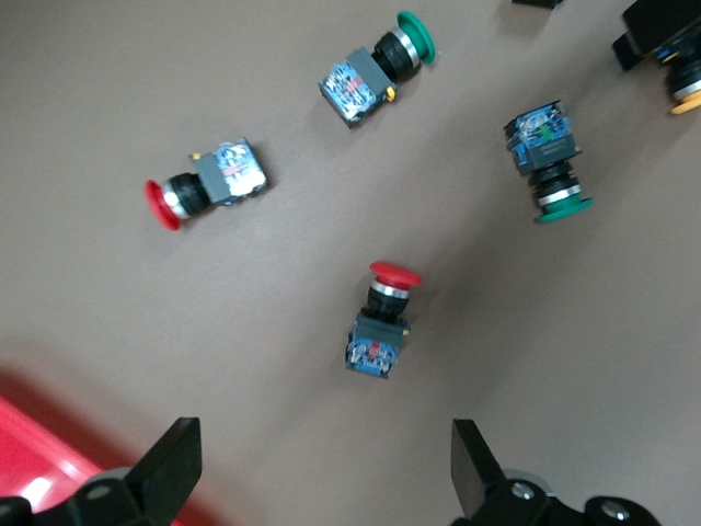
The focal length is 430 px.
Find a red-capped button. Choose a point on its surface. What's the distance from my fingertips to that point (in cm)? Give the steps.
Where the fingertips would meet: pixel (327, 428), depth ≈ 16.4 cm
Red-capped button: pixel (395, 276), depth ≈ 29.0 cm
Ahead = object depth - fingertip depth = 29.0 - 16.4 = 12.6 cm
Right of the fingertips ≈ 3.9 cm
Down from the fingertips ≈ -5.6 cm
Distance = √(ahead² + right² + down²) = √(12.6² + 3.9² + (-5.6)²) = 14.3 cm
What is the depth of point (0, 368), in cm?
31.5
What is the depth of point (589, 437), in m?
0.34
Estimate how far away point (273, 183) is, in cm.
31.2
